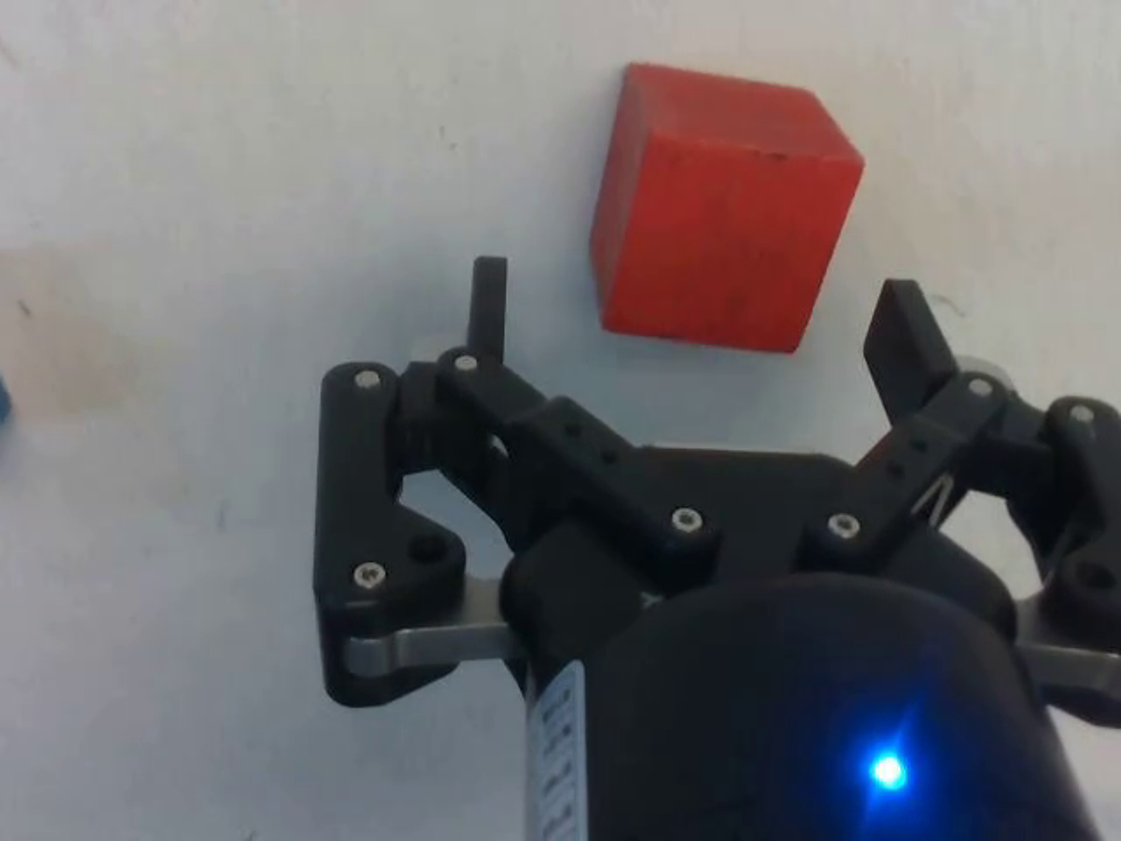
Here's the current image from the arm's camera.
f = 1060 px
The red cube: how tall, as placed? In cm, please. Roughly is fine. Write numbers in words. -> Five centimetres.
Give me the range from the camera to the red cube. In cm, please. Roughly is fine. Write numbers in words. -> Twenty-three centimetres.
